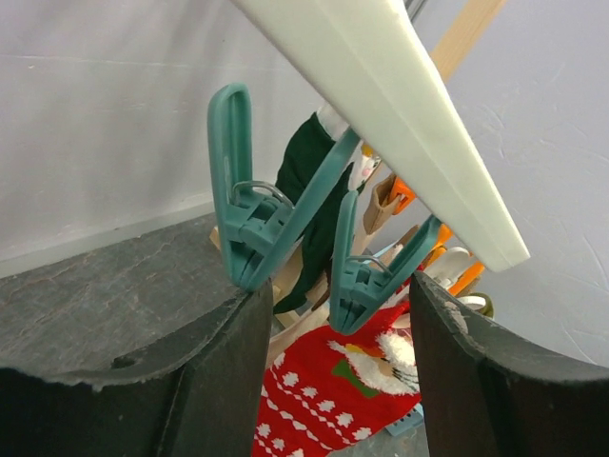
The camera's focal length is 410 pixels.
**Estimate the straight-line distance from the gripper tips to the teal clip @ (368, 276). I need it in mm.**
11mm

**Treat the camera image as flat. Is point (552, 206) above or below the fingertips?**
above

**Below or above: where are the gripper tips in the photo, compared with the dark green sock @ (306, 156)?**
below

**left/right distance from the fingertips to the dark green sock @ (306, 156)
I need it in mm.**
36mm to the left

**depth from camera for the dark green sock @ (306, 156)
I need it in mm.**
430mm

